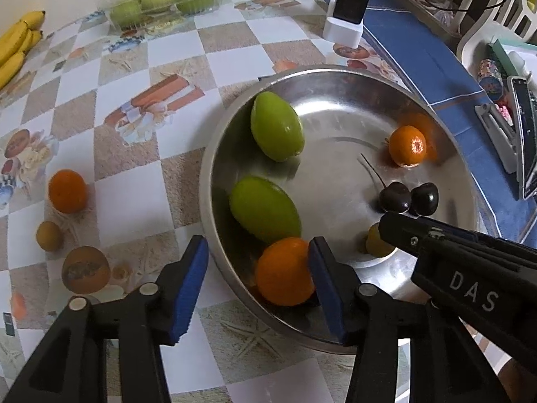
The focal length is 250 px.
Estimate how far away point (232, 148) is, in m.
0.186
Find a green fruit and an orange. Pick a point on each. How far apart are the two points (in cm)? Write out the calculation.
Green fruit: at (261, 207), depth ≈ 15.5 cm
Orange: at (284, 280), depth ≈ 13.0 cm
Offset in the image plane ≈ 4.0 cm
Depth offset = 15.5 - 13.0 = 2.5 cm
Distance = sqrt(offset in the image plane^2 + depth offset^2) = sqrt(4.0^2 + 2.5^2) = 4.7 cm
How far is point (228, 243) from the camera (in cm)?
15.2
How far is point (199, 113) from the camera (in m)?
0.223
